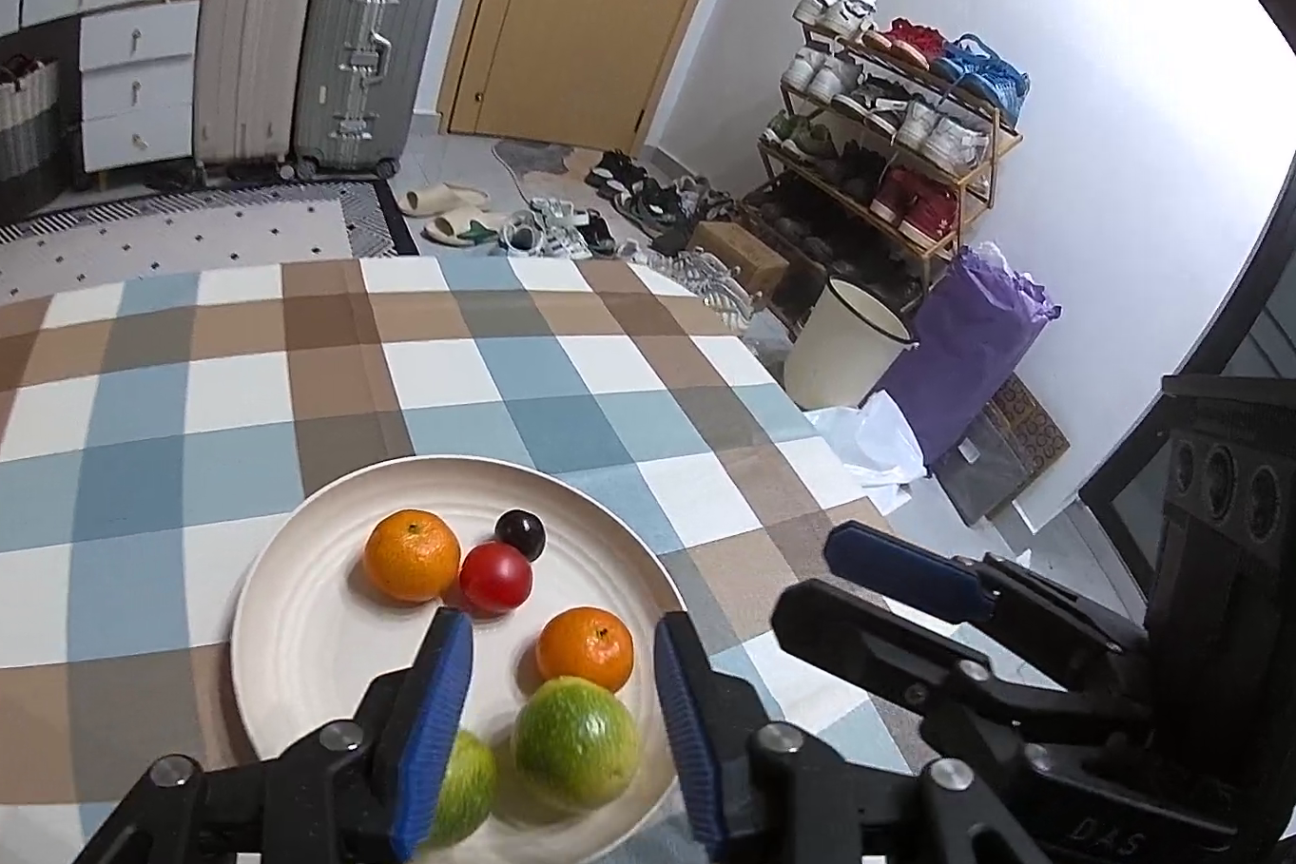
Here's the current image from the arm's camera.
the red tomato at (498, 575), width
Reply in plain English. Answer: My estimate is 3.2 cm.
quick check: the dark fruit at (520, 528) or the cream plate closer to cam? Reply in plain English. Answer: It looks like the cream plate is nearer.
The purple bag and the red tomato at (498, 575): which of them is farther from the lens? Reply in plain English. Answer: The purple bag.
